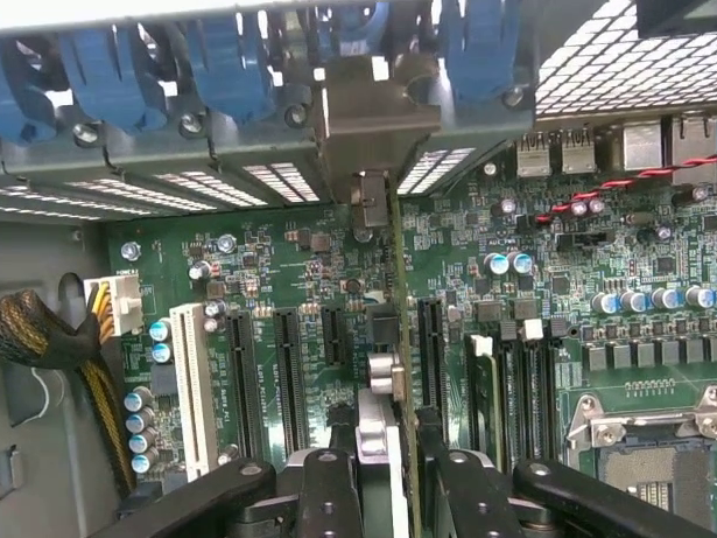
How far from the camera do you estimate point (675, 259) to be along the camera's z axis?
19.7 cm

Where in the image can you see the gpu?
[394,343]

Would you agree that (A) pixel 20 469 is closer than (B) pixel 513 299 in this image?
Yes

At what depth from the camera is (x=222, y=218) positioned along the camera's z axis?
0.642ft

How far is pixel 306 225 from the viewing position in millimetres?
196

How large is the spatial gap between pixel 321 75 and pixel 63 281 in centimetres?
14.8

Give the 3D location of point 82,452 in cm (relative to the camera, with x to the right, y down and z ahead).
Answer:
(-10.9, 7.2, 17.7)

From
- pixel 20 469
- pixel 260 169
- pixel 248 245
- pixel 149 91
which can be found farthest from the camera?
pixel 248 245

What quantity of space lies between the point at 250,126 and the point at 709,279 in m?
0.207

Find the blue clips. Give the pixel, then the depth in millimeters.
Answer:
[124,62], 73 millimeters

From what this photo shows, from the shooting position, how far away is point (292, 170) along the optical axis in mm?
113

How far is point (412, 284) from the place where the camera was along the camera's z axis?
0.646ft

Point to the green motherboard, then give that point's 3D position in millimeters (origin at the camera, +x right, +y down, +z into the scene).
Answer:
(543, 332), at (76, 26, 187)

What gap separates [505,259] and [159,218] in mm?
147

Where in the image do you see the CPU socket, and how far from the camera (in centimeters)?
(648, 460), 19.9 centimeters

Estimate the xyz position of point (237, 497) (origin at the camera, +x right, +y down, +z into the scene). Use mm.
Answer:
(-24, 46, 91)

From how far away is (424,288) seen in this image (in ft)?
0.647

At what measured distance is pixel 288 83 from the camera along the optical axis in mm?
84

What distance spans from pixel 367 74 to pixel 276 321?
0.428ft

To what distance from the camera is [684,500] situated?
0.656 feet

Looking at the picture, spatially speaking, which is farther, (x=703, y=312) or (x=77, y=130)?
(x=703, y=312)
